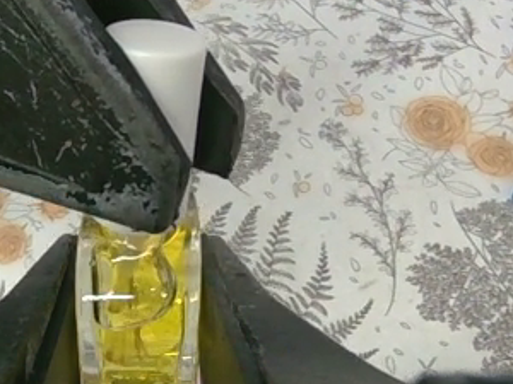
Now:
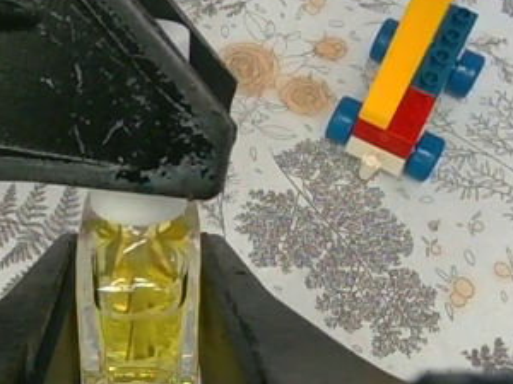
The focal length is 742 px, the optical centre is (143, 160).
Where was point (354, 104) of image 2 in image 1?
out of view
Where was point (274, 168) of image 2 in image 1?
[453, 224]
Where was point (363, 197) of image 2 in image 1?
out of view
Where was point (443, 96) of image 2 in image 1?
out of view
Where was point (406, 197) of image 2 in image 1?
out of view
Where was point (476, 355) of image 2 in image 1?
out of view
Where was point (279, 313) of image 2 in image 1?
on the gripper
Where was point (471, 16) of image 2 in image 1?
out of view
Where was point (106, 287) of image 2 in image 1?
moved
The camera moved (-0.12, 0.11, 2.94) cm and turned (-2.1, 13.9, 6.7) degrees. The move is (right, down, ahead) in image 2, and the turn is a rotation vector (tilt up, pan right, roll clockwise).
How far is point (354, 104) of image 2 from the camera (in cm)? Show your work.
Match in image 1: out of view, so can't triangulate
Depth ~ 41.7 cm
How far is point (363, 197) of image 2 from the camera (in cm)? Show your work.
Match in image 1: out of view, so can't triangulate
Depth ~ 41.8 cm
